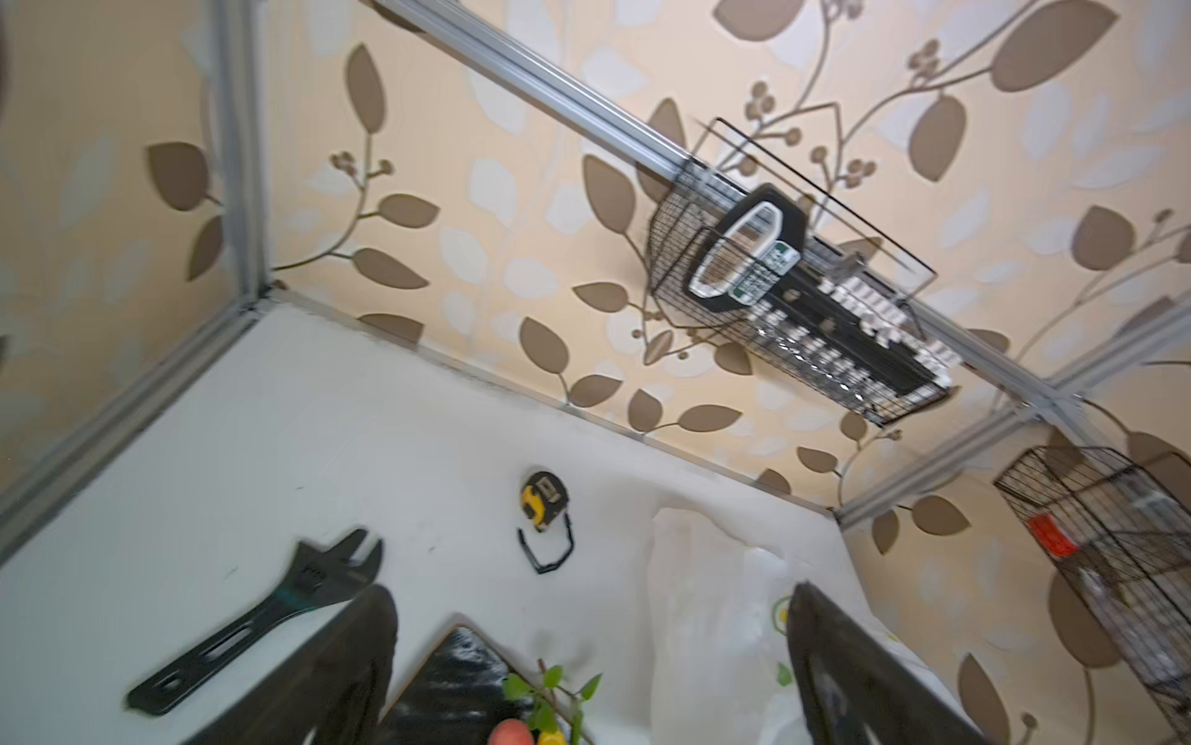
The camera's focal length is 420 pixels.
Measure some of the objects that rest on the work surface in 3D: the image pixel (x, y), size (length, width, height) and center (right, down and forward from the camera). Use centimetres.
- yellow tape measure: [544, 496], [11.1, 6.3, 3.6], [-6.9, 18.6, 56.4] cm

